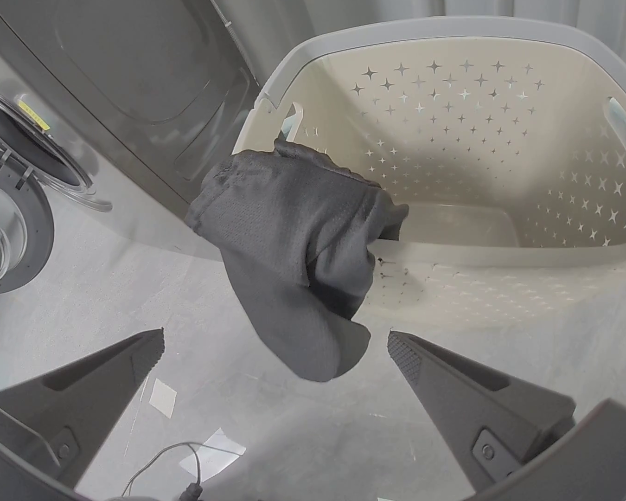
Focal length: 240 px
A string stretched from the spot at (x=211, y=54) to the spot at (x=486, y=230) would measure 24.3 inches.
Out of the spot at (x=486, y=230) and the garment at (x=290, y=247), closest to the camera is the garment at (x=290, y=247).
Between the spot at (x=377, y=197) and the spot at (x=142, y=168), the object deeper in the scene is the spot at (x=142, y=168).
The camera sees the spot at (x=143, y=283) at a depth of 24.4 inches.
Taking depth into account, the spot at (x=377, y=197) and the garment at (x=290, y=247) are 1.9 inches apart.
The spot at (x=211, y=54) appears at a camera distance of 12.8 inches.
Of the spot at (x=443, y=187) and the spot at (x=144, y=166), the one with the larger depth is the spot at (x=443, y=187).
